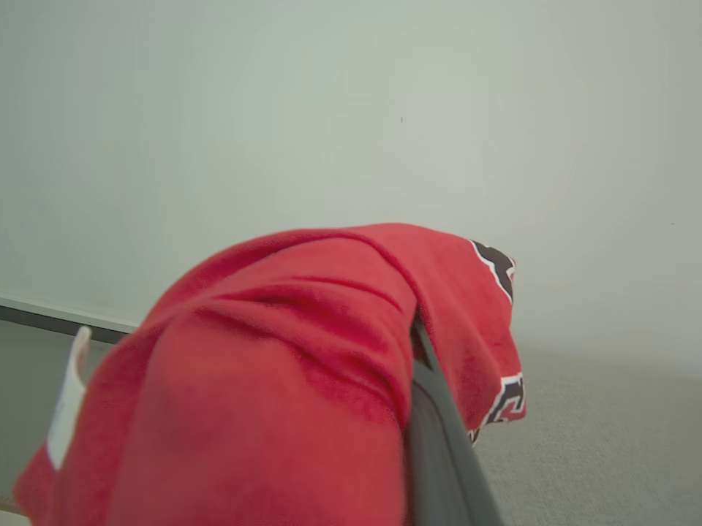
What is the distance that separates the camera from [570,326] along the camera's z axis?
685mm

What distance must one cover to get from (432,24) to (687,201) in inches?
21.12

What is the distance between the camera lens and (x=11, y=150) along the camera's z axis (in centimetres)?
71.4

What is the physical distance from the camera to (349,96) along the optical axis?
604mm

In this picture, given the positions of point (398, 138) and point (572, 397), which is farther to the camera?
point (398, 138)

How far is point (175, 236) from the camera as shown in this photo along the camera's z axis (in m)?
0.73

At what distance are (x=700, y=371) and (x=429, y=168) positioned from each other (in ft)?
2.50

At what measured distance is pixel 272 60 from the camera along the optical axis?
603 mm

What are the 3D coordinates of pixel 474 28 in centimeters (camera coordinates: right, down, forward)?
(18.7, -35.7, 54.5)

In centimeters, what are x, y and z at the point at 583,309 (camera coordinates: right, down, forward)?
(47.0, 9.2, 66.6)

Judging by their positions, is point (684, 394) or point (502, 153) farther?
point (502, 153)

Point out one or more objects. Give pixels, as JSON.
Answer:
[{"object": "clothing", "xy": [278, 364]}]

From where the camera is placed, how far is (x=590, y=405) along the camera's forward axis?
1.145 feet

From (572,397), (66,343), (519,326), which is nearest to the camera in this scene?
(572,397)

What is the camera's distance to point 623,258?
61.9 cm

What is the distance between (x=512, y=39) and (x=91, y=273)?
89.6 centimetres

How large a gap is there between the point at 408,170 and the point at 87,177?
0.59 m

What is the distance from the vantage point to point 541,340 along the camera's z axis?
0.70 metres
